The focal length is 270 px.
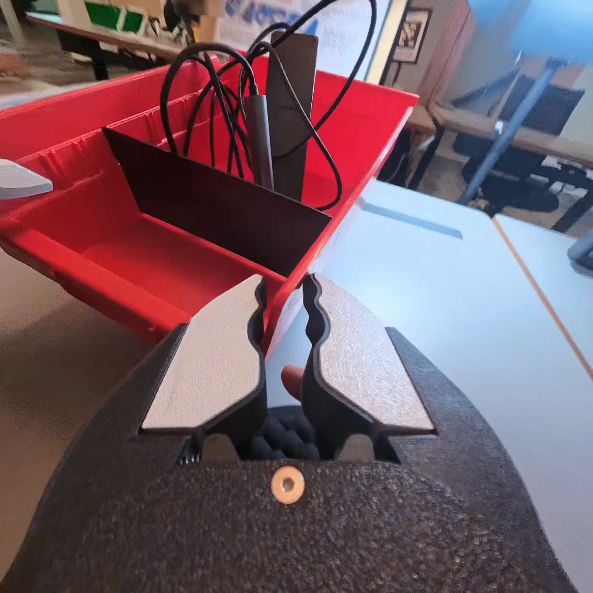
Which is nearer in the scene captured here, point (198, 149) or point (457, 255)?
point (198, 149)

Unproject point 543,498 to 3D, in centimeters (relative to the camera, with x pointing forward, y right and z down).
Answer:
(22.1, 19.3, 15.8)

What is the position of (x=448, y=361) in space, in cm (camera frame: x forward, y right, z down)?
(30.1, 16.5, 7.0)

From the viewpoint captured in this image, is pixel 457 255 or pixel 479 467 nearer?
pixel 479 467

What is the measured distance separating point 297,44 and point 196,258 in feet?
0.691

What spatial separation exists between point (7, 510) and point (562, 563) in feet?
1.165

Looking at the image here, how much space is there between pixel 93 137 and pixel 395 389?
26.0 cm

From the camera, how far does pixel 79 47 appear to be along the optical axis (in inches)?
64.38

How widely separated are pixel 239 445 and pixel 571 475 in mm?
282

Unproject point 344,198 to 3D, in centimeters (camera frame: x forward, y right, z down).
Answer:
(33.5, 5.8, -12.2)

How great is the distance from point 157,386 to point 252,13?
0.649 metres

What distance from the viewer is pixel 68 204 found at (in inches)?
7.74

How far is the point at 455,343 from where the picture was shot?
324mm

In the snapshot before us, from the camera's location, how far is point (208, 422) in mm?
64

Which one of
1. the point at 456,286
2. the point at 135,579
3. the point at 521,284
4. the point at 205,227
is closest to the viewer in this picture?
the point at 135,579

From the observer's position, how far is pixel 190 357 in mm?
80

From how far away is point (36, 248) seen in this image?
0.493 ft

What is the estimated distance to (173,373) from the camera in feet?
0.246

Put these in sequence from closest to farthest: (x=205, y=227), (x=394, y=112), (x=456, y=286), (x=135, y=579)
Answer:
(x=135, y=579) → (x=205, y=227) → (x=394, y=112) → (x=456, y=286)

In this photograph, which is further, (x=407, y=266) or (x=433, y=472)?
(x=407, y=266)

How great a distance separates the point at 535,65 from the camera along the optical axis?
2.153m

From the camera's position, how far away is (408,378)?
7.6cm

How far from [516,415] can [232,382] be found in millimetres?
316
